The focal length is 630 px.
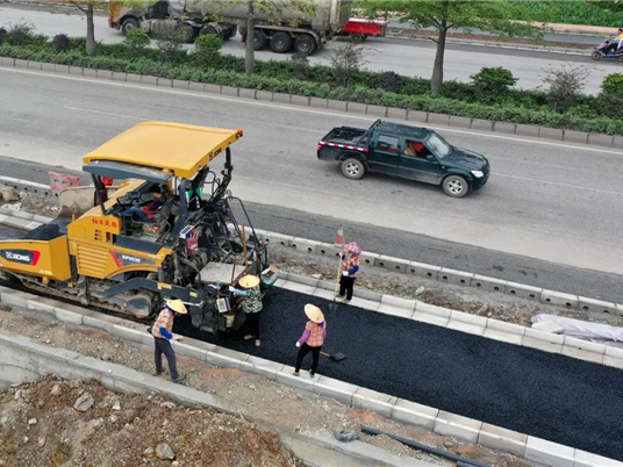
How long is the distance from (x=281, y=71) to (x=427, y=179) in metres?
10.0

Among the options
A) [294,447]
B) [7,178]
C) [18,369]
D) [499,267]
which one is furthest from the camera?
[7,178]

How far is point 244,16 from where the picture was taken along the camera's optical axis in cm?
2637

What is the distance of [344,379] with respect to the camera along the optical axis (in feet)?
30.1

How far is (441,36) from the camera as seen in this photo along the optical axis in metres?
20.4

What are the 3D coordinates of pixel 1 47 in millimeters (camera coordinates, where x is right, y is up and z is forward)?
(-12006, 7233, 24672)

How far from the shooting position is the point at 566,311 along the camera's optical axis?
1084 centimetres

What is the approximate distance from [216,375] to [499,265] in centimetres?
623

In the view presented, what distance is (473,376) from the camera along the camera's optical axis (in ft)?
30.2

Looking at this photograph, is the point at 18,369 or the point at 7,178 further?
the point at 7,178

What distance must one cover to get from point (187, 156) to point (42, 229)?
3.06 meters

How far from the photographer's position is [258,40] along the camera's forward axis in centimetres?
2715

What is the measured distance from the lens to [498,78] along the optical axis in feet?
68.0

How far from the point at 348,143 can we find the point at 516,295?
20.7 ft

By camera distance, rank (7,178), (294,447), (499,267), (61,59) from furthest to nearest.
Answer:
1. (61,59)
2. (7,178)
3. (499,267)
4. (294,447)

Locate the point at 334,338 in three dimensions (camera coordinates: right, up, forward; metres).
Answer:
(0.36, -1.67, 9.99)

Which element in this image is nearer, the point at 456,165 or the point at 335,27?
the point at 456,165

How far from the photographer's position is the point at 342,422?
8.34 meters

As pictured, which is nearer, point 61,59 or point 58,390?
point 58,390

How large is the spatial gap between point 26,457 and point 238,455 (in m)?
3.07

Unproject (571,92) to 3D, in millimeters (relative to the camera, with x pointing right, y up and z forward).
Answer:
(8358, 4543, 20100)

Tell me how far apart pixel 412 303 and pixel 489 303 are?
1454 millimetres

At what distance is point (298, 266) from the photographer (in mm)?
11953
